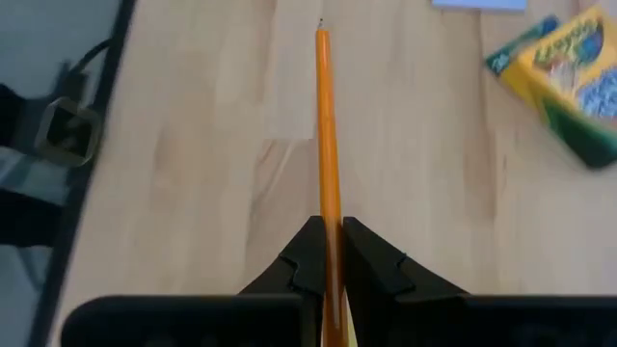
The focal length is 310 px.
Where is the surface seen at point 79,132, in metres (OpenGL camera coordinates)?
(-0.191, 0.037, -0.261)

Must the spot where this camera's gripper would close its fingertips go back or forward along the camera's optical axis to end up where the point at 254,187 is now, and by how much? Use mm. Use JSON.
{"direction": "forward", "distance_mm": 146}

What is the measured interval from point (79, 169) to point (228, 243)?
15.4cm

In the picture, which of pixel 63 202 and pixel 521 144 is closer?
pixel 521 144

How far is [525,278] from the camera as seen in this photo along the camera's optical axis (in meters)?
0.215

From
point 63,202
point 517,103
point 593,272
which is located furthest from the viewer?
point 63,202

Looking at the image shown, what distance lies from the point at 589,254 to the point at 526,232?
0.041m

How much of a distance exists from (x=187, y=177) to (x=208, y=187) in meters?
0.021

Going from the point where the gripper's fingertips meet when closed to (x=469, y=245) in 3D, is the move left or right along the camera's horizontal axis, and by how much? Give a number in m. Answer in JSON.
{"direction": "right", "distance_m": 0.108}

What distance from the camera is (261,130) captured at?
267mm

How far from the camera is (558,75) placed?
222mm

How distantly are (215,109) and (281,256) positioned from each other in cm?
23.1

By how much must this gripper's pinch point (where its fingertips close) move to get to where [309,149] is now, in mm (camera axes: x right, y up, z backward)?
(-7, 40, -149)

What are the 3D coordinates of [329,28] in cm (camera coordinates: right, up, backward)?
(2.1, 13.6, -28.6)

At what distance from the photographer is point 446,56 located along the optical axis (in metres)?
0.265

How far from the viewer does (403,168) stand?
0.803ft

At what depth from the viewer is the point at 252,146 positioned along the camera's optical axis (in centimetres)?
26.5

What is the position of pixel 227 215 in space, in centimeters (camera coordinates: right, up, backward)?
(-6.4, -3.1, -25.2)

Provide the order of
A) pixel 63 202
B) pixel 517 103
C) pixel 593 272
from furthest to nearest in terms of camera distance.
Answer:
pixel 63 202 > pixel 517 103 > pixel 593 272

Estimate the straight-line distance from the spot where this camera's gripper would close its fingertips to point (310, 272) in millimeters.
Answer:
44

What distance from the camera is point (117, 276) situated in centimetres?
25.0

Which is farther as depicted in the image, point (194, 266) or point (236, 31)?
point (236, 31)

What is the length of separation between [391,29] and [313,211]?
17.7cm

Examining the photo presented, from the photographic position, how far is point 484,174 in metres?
0.236

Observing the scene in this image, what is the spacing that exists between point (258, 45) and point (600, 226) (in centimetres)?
30.5

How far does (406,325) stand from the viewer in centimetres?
5.5
